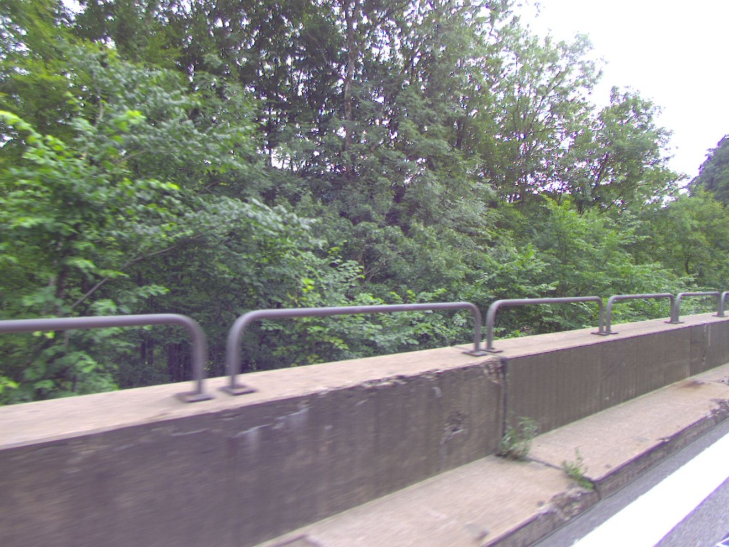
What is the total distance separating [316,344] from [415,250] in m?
5.00

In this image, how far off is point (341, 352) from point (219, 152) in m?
4.64

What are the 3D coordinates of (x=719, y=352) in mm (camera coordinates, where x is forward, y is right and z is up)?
(9018, 5260, -1137)

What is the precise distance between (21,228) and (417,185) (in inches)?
575

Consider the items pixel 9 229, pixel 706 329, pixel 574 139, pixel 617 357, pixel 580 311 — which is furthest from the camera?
pixel 574 139

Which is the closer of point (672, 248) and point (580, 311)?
point (580, 311)

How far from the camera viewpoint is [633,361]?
6349 millimetres

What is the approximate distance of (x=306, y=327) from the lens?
10046 mm

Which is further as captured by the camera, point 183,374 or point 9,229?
point 183,374

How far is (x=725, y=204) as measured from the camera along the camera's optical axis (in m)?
39.2

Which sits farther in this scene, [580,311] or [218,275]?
[580,311]

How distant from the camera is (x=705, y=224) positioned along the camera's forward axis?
1488 inches

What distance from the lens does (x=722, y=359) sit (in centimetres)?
917

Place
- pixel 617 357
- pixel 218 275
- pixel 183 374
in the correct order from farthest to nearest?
pixel 183 374, pixel 218 275, pixel 617 357

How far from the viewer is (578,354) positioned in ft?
17.4

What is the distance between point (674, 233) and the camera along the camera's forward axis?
38.0 m

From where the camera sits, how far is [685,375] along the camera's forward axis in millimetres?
7829

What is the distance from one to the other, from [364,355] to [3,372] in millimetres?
7265

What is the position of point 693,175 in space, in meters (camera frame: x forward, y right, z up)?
(32.52, 17.66, 5.14)

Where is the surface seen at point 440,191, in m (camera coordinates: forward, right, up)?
(19.87, 2.60, 2.77)

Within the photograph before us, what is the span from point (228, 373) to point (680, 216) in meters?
32.0

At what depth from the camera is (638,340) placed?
6.57 metres

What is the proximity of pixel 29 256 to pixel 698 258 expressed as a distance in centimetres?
4180
